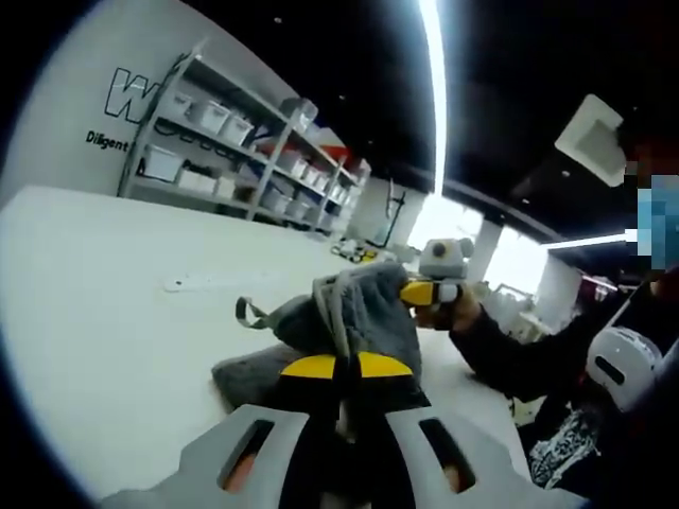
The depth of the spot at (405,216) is 591.0 centimeters.
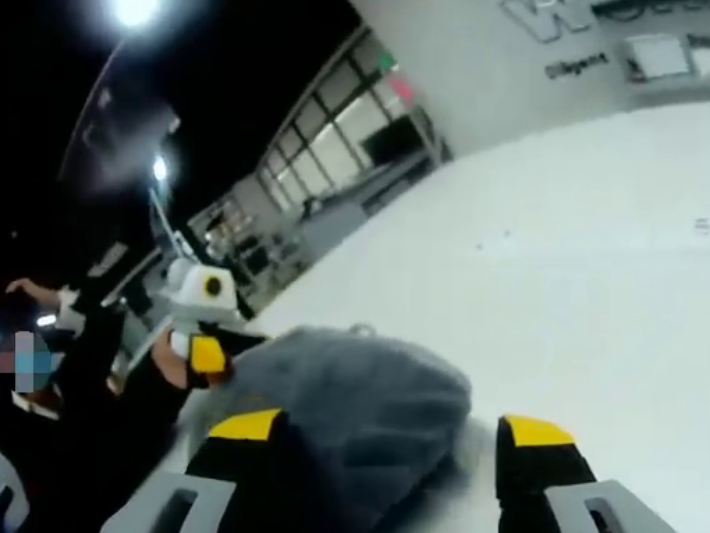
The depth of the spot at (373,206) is 219.5 centimeters.
